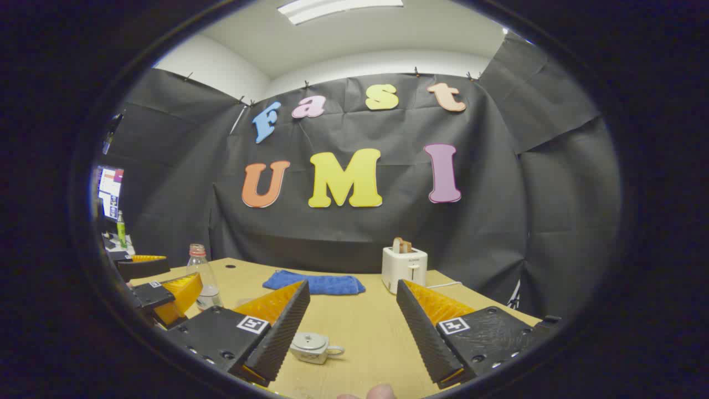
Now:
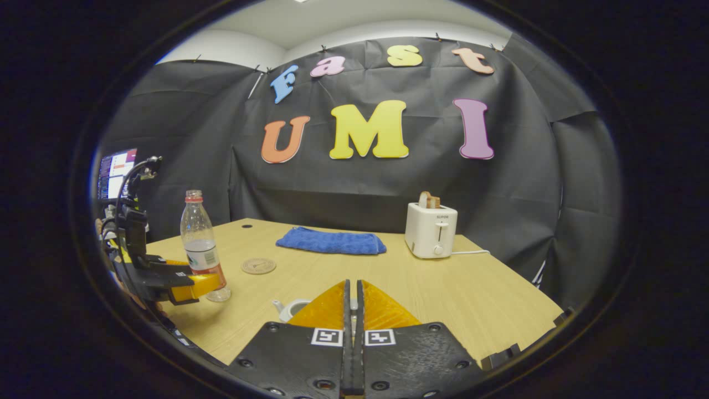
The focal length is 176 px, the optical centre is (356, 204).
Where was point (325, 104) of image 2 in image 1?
[305, 149]
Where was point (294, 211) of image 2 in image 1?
[275, 254]
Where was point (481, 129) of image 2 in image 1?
[449, 173]
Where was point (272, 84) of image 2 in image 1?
[254, 121]
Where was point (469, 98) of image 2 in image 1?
[439, 142]
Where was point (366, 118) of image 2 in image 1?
[343, 168]
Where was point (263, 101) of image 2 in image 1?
[245, 139]
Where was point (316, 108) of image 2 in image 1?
[296, 153]
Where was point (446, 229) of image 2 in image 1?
[417, 270]
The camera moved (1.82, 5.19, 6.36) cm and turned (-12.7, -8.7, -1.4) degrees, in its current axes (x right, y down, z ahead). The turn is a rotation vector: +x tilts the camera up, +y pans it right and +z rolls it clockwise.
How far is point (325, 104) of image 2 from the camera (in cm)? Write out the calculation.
Same point in image 1: (305, 149)
Lens distortion: too large to triangulate
Depth by eye ≈ 76.5 cm
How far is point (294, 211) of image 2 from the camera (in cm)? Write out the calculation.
Same point in image 1: (275, 254)
Lens distortion: too large to triangulate
Depth by eye ≈ 81.9 cm
